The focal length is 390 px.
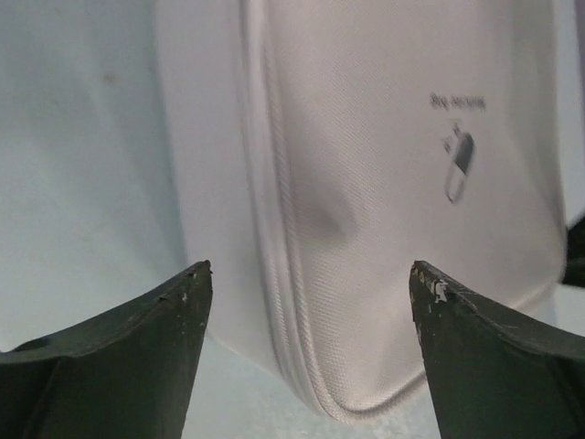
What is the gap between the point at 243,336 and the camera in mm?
179

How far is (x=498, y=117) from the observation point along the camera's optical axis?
234 millimetres

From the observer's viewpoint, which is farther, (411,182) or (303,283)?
(411,182)

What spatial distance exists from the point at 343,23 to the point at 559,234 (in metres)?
0.229

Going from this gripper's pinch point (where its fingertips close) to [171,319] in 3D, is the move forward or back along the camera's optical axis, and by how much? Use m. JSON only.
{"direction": "back", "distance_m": 0.041}

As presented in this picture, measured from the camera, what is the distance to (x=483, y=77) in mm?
225

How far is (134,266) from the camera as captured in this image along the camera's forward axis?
7.84 inches

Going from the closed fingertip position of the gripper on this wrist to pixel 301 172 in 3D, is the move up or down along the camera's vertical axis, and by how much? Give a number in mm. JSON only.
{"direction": "up", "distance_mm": 37}

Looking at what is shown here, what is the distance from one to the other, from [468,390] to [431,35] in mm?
174

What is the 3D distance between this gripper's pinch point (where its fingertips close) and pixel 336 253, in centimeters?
1.3

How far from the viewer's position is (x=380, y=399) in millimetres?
166

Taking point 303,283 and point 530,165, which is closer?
point 303,283

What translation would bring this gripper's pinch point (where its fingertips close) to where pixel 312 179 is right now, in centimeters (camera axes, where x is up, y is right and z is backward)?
(3.4, 0.1, 0.1)

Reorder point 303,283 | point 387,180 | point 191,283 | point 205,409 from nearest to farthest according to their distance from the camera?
point 191,283 → point 303,283 → point 387,180 → point 205,409

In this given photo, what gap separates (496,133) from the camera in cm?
23.3

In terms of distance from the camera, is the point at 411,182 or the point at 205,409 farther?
the point at 205,409

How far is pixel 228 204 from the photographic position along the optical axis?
0.163 metres

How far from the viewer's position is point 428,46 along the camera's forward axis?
195 mm

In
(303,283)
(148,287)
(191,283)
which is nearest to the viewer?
(191,283)

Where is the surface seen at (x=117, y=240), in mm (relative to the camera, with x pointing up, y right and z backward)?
(-10, -84, -194)

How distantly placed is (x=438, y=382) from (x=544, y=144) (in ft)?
0.761

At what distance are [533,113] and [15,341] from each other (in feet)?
1.060

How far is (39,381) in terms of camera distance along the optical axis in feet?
0.189

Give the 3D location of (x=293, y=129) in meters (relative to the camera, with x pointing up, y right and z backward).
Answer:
(0.033, 0.001, -0.144)

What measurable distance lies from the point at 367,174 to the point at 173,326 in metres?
0.099

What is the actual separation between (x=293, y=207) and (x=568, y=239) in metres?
0.255

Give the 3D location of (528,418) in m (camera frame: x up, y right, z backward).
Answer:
(-0.034, 0.041, -0.065)
